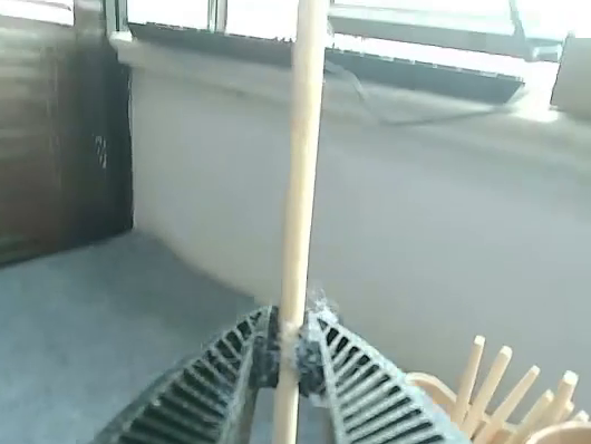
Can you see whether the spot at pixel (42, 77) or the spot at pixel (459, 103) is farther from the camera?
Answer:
The spot at pixel (42, 77)
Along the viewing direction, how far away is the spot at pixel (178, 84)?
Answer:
0.625 m
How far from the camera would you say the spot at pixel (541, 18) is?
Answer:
0.685 m
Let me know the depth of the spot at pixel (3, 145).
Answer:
0.605 m
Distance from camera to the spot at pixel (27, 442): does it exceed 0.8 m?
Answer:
No
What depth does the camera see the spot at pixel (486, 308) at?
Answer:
0.441 m
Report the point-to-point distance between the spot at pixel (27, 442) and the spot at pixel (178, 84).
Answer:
0.412 m
